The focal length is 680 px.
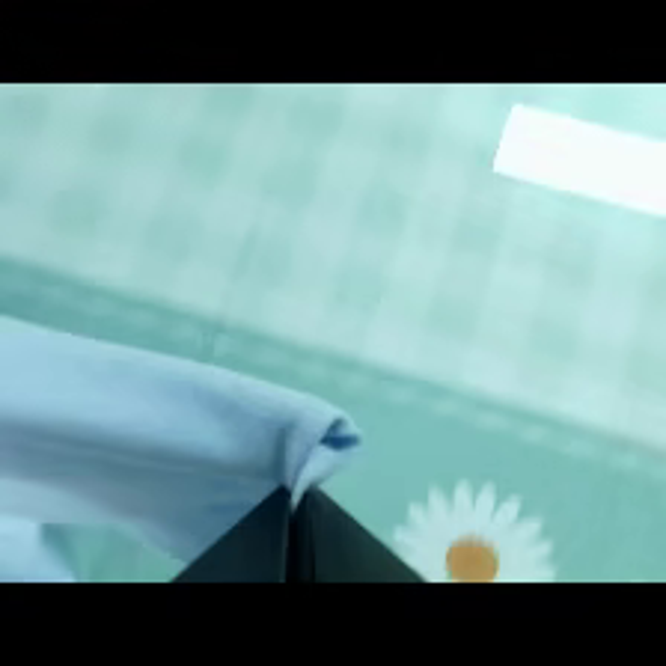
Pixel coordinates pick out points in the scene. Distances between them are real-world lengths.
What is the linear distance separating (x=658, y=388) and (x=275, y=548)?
0.494 metres

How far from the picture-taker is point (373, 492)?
20.28 inches

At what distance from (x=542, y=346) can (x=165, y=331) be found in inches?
11.94

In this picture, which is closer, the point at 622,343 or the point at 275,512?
the point at 275,512

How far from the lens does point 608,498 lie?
52.2 centimetres

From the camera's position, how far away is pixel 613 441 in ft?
1.749

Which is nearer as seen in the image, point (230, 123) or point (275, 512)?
point (275, 512)

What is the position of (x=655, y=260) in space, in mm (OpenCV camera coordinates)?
(304, -91, 568)

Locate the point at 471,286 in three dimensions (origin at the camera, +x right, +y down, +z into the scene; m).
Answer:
(0.150, -0.068, 0.560)

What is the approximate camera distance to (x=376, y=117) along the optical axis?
1.950 feet

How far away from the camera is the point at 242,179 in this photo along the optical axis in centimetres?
57.7

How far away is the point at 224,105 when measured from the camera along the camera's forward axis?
0.596 m

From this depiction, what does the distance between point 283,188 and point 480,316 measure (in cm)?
19.5

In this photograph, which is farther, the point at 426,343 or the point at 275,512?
the point at 426,343

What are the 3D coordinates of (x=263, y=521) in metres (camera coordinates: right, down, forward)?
(-0.006, 0.037, 0.164)

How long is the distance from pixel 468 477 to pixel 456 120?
309 millimetres

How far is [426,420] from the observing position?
53.0 centimetres

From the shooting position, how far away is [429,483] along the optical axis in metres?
0.519

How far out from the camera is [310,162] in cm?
58.3

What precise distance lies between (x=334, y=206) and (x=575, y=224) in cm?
20.3

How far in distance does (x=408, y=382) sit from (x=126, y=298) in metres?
0.236
